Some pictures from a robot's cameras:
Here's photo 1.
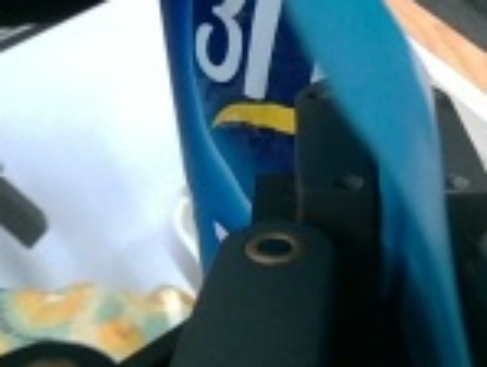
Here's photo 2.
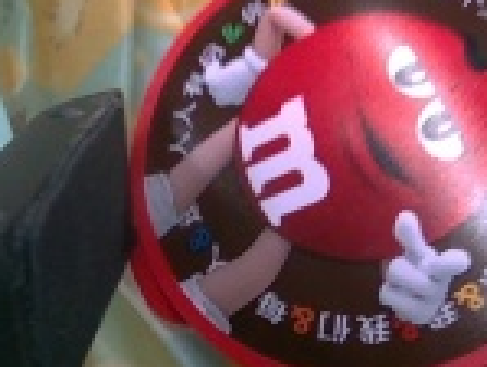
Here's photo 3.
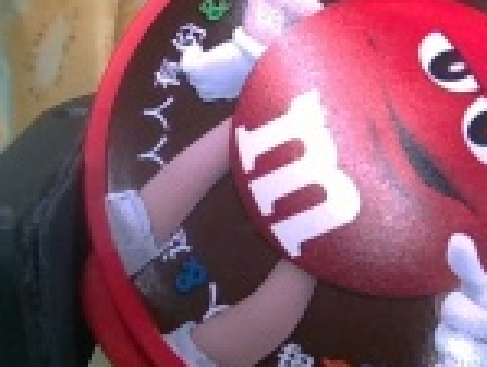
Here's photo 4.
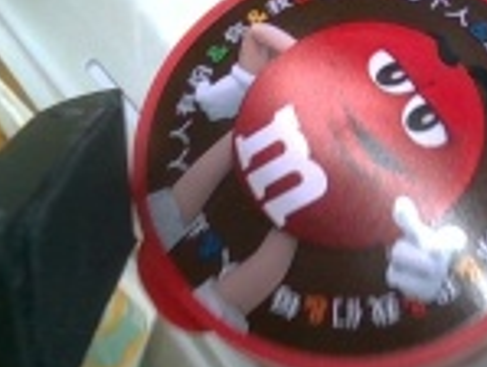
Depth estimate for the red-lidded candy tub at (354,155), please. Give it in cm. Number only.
8.8
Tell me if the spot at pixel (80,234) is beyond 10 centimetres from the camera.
no
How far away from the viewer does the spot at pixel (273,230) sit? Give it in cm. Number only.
8.9
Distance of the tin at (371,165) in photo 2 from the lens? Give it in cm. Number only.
7.9
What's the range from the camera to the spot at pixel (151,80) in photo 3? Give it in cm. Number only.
8.2
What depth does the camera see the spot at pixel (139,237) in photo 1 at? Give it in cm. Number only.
49.4
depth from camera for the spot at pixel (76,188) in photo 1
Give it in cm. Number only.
53.0
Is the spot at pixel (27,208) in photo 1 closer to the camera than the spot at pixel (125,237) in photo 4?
no
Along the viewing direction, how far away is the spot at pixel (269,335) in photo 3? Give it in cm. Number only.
7.5
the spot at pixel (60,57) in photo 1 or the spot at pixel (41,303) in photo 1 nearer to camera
spot at pixel (41,303) in photo 1
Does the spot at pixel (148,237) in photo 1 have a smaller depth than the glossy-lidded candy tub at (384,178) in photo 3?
no
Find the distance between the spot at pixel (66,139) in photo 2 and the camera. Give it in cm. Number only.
8.2
